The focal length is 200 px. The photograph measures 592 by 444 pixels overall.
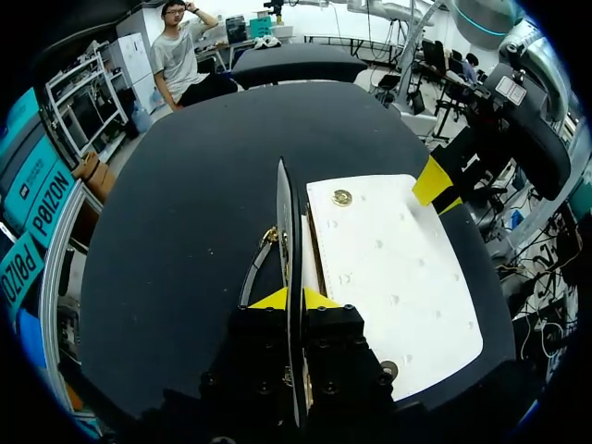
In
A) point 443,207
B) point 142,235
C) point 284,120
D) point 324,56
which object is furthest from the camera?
point 324,56

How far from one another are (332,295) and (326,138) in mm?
274

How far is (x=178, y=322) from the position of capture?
16.6 cm

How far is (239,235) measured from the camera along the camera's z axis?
223 mm

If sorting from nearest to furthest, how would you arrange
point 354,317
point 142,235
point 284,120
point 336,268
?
1. point 354,317
2. point 336,268
3. point 142,235
4. point 284,120

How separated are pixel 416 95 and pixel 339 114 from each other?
1.618 meters

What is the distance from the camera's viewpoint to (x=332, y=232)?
0.157 metres

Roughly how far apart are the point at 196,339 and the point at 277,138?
1.065ft

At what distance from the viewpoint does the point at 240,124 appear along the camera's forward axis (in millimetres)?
369

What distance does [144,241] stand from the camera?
225mm

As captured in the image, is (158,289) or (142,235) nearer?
(158,289)

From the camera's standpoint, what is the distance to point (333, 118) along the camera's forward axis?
1.173ft

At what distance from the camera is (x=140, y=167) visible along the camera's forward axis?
33.2 cm

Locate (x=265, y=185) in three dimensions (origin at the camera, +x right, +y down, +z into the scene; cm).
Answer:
(-4.2, -4.7, 26.3)

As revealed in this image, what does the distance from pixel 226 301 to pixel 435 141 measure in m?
2.360

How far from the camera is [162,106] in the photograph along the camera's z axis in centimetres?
295.3

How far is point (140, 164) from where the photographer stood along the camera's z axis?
13.43 inches

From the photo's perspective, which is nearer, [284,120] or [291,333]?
[291,333]

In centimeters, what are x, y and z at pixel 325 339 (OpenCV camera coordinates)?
(1.3, 5.1, 7.2)

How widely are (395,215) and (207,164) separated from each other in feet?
0.963

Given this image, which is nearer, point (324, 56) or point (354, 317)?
point (354, 317)

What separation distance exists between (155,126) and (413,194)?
69.1 cm

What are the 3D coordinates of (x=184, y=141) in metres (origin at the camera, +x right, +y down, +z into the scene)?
(-0.246, -0.173, 0.359)
